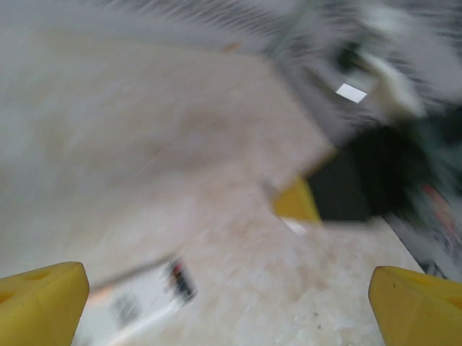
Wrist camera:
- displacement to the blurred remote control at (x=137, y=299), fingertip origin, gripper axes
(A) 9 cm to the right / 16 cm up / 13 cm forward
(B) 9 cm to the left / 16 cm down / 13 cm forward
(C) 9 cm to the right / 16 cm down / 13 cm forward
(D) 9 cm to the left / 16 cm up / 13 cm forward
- (B)
